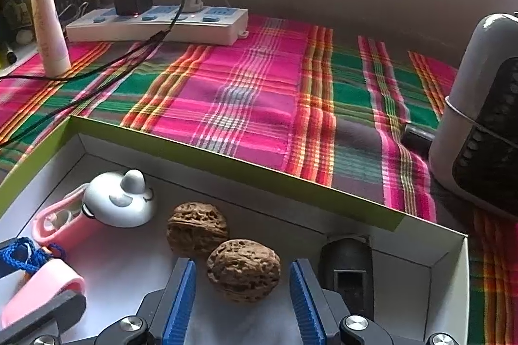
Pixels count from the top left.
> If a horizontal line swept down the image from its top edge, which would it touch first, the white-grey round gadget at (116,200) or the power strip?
The power strip
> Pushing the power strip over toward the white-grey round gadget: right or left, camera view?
Left
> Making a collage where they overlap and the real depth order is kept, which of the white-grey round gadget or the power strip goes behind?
The power strip
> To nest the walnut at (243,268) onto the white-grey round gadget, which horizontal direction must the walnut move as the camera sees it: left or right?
Left
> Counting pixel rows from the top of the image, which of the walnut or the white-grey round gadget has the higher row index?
The walnut
